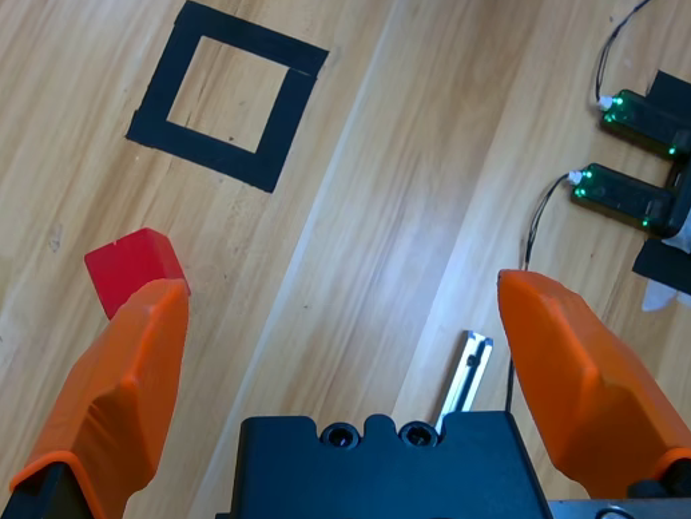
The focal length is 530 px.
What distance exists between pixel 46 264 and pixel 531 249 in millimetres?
306

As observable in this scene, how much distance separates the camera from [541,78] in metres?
0.349

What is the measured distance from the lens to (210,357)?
0.320 m

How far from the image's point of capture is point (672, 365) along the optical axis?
33.1 cm

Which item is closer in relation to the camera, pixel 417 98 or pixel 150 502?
pixel 150 502

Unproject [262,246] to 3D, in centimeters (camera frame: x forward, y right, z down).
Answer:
(32.9, -5.2, -0.8)

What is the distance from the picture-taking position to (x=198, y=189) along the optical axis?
33.1 centimetres

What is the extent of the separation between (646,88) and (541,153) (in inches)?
3.22

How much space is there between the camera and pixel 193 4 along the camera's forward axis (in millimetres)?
344

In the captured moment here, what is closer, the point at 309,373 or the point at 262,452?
the point at 262,452

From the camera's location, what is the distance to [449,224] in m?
0.335

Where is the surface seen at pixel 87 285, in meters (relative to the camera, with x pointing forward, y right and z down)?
(0.321, -0.163, 0.016)

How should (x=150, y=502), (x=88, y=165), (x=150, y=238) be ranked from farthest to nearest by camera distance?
1. (x=88, y=165)
2. (x=150, y=502)
3. (x=150, y=238)

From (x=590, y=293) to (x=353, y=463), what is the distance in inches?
11.74

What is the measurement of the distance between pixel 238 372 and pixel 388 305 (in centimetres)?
10.1

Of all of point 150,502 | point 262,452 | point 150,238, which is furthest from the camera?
point 150,502

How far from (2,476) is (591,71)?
0.452m

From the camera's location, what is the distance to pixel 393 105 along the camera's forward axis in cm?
34.3

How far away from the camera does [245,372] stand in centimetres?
31.9

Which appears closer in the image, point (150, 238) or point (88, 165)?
point (150, 238)

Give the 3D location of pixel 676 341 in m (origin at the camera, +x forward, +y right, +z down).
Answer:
(0.333, 0.203, 0.051)

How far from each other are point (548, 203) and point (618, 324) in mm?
85

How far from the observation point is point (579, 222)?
13.34 inches
